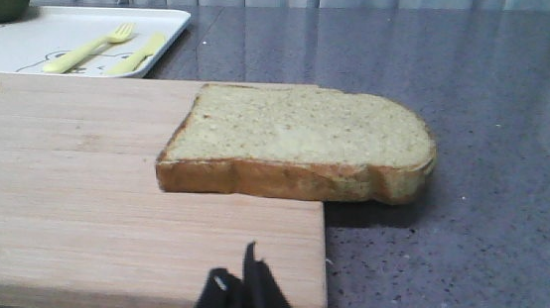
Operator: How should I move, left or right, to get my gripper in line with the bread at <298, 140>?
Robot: Pretty sure it's right.
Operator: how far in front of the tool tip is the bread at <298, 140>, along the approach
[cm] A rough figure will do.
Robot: Approximately 16 centimeters.
